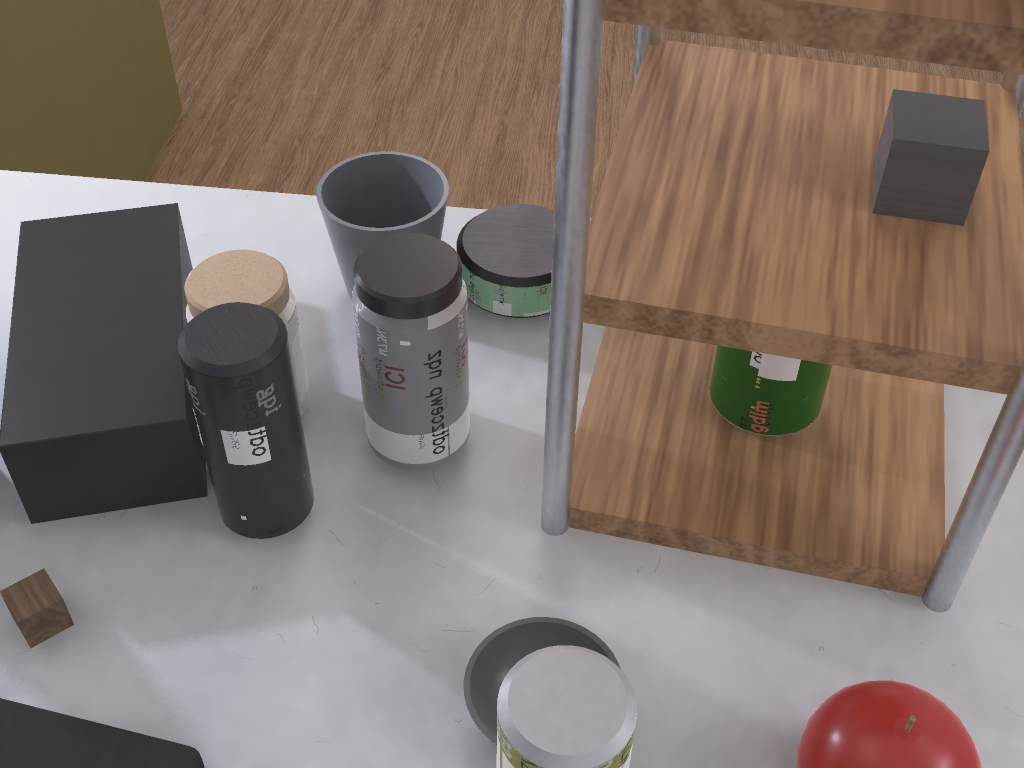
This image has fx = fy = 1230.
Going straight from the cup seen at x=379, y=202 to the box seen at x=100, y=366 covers 22.7 centimetres.
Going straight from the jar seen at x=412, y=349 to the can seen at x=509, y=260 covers 17.5 centimetres.
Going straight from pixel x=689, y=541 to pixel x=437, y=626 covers 14.5 centimetres.
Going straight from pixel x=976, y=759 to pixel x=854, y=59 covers 215.8 centimetres.
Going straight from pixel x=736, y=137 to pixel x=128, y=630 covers 41.1 centimetres.
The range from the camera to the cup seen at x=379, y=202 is 82.1 centimetres.
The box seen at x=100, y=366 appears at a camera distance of 68.1 centimetres.
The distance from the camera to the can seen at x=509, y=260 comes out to 79.6 centimetres.
